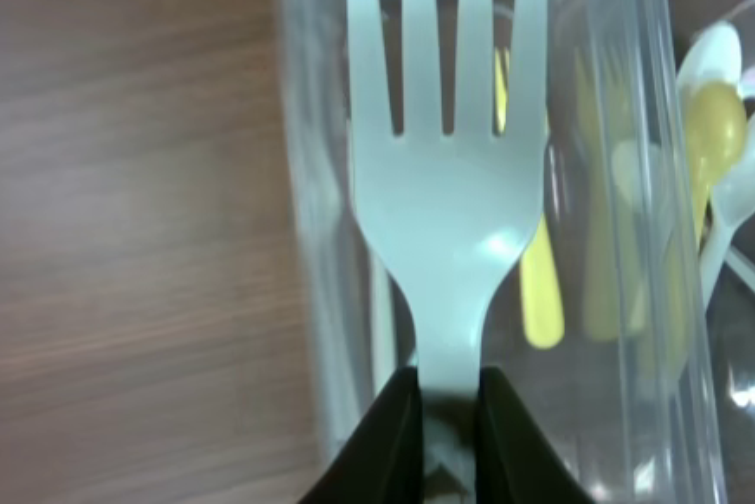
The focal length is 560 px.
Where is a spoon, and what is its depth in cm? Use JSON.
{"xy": [717, 111], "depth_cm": 29.9}
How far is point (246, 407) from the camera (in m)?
0.300
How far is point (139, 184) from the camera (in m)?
0.293
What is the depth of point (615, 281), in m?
0.318
